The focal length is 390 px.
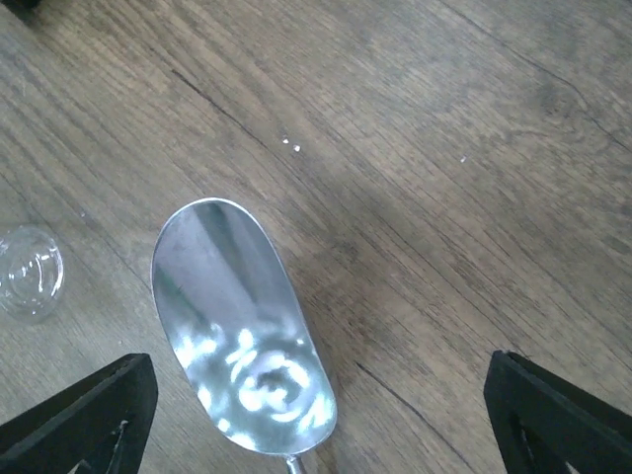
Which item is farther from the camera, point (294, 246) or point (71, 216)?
point (71, 216)

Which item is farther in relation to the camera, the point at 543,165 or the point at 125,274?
the point at 125,274

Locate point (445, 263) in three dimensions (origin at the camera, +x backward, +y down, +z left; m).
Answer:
(-0.181, 0.012, -0.062)

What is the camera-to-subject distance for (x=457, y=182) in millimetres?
181

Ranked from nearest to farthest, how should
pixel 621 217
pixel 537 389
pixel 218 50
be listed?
pixel 537 389
pixel 621 217
pixel 218 50

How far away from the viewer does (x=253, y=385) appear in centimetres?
17.0

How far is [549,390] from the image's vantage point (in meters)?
0.070

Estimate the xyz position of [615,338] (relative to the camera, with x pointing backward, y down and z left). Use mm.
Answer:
(-164, 44, -130)

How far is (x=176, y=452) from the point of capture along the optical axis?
0.693 ft

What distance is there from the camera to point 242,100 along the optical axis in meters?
0.210

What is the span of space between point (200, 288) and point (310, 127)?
10.0 centimetres

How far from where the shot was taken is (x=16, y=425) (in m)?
0.060

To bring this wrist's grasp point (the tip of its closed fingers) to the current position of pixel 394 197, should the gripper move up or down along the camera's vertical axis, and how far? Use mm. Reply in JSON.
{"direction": "up", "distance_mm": 53}

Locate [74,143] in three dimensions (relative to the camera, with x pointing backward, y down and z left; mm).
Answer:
(-235, -58, 148)

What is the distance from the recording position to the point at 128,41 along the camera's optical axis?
229 millimetres

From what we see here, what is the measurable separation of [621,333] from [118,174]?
0.879 feet

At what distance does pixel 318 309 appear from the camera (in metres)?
0.195

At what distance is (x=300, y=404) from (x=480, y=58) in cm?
18.0

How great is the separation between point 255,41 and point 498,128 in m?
0.134

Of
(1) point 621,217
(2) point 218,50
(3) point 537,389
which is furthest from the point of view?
(2) point 218,50

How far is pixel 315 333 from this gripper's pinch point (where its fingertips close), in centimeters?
8.8

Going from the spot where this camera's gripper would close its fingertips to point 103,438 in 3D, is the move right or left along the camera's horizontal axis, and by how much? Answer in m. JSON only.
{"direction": "left", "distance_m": 0.043}

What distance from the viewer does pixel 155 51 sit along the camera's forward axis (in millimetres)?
224

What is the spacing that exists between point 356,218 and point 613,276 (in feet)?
0.376

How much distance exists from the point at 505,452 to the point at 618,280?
0.122 meters

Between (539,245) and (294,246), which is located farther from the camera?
(294,246)

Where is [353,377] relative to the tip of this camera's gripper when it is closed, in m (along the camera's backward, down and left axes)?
(-0.095, 0.035, -0.018)
